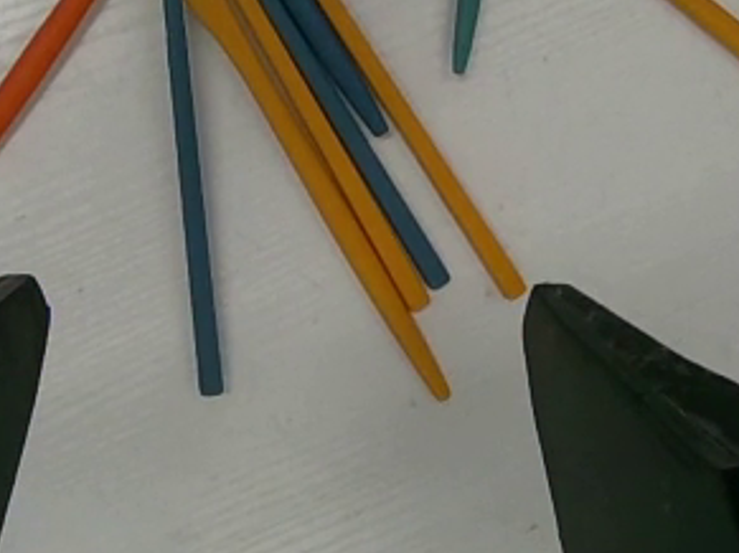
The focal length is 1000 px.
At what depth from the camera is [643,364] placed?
11.0 centimetres

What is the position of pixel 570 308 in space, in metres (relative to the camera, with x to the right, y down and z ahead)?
(0.026, 0.004, 0.133)

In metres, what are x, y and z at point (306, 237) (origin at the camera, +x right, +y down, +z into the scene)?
(-0.019, -0.012, 0.288)

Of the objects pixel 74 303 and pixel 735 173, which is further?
pixel 735 173

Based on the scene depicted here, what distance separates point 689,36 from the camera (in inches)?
11.76

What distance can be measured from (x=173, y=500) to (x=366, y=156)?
0.114 meters

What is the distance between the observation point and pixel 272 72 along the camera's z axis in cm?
28.0

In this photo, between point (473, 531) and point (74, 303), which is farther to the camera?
point (473, 531)

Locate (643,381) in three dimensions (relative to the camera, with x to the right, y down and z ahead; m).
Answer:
(0.028, 0.011, 0.104)

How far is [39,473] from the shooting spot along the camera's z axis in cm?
28.4

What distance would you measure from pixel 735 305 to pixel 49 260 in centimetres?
20.6

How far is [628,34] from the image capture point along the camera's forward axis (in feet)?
0.970

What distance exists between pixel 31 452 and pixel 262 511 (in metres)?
0.069

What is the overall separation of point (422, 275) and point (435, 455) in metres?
0.054

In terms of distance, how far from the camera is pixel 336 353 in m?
0.294

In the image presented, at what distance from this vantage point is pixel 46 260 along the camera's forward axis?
10.91 inches

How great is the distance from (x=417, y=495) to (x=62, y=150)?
5.70 inches

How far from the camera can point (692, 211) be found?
30.5cm

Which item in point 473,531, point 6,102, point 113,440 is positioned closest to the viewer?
point 6,102

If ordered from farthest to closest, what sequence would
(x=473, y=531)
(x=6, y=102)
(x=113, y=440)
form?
(x=473, y=531), (x=113, y=440), (x=6, y=102)

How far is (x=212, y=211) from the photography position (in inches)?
11.13

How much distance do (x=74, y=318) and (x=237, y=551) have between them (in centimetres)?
8.3

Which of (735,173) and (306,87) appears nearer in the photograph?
(306,87)
